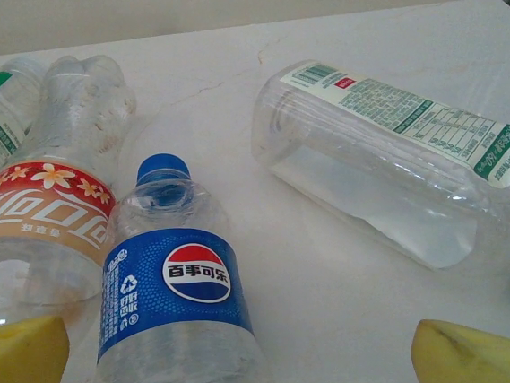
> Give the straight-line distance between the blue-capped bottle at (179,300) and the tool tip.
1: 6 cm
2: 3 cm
2
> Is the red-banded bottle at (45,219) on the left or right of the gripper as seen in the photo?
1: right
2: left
2
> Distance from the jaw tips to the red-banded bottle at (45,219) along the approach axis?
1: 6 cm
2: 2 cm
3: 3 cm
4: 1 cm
1
